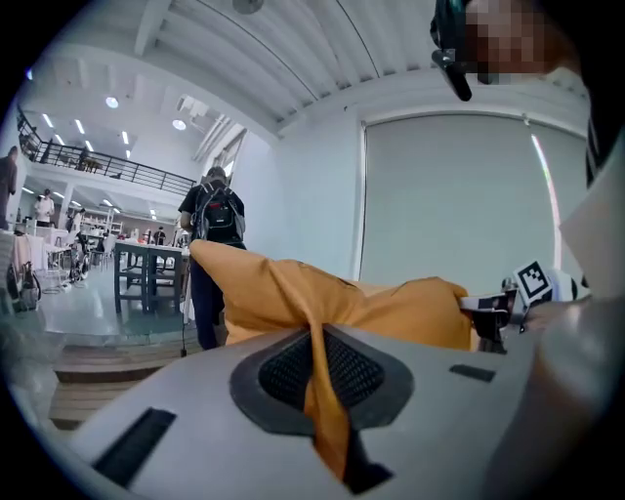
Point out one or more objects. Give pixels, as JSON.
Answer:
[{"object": "pillow", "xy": [342, 294]}]

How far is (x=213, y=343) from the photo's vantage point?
1024 millimetres

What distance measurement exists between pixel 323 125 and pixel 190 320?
2.553m

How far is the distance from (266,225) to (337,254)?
0.923 meters

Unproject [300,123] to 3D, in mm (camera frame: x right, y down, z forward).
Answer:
(-157, -1482, 1405)

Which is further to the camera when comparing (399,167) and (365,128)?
(365,128)

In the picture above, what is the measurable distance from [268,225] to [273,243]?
0.248 metres

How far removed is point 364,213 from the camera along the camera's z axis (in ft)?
3.951

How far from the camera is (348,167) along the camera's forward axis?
1.079 meters

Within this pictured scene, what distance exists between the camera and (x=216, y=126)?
333.1cm

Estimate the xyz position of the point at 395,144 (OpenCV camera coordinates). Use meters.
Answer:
(0.736, -0.952, 1.050)

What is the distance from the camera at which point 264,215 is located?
1.621 metres

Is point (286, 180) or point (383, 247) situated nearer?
point (383, 247)

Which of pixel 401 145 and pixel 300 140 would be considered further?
pixel 300 140

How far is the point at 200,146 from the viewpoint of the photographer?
4.107 m

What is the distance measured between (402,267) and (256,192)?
184.4 cm

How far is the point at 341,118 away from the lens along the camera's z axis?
3.820 ft

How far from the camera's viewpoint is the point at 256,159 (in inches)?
76.69
